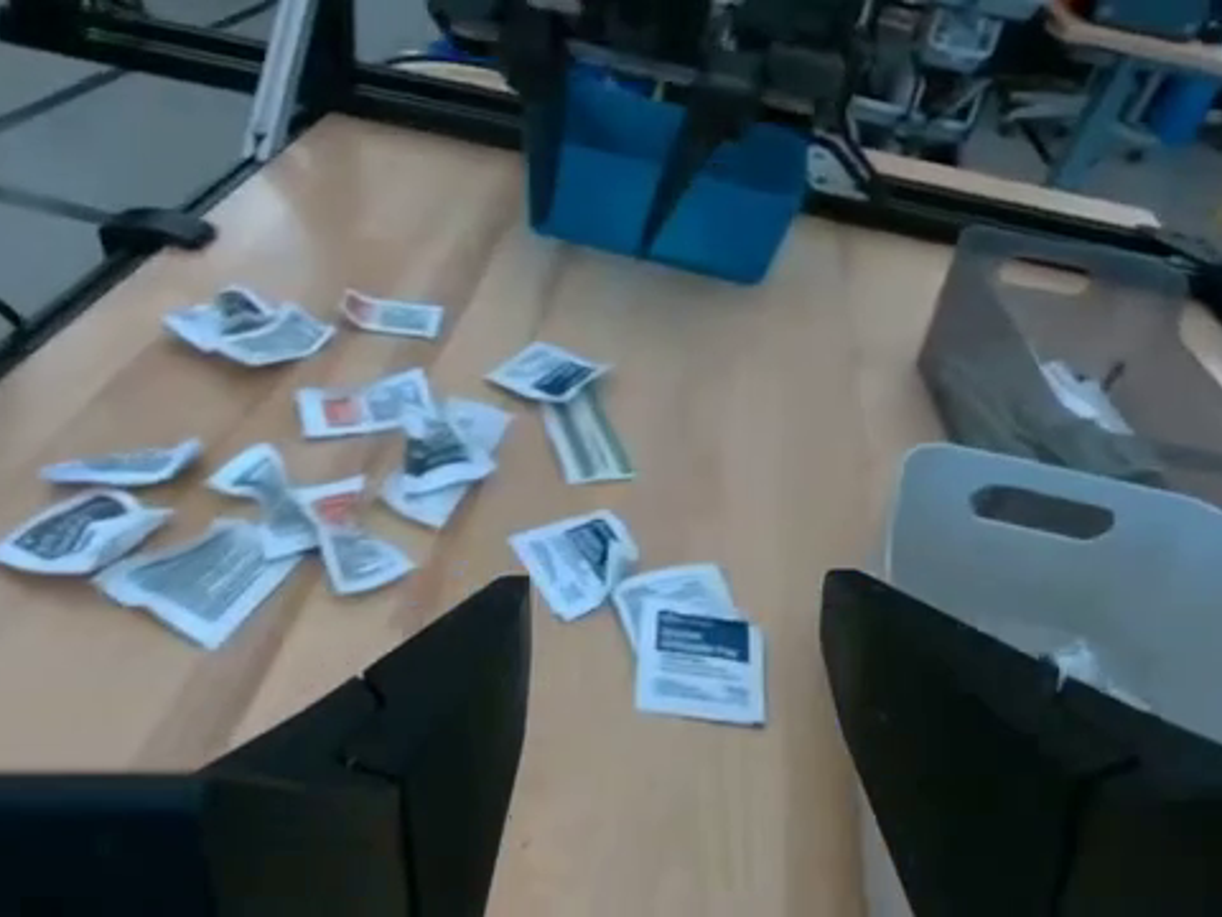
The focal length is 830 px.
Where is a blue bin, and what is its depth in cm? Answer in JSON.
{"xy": [719, 240], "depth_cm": 53.8}
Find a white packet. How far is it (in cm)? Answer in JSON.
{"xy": [202, 582], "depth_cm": 31.1}
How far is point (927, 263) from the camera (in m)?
0.623
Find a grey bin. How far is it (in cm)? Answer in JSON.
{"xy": [1118, 398], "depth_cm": 50.3}
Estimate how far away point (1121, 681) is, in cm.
33.7
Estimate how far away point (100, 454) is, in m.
0.357
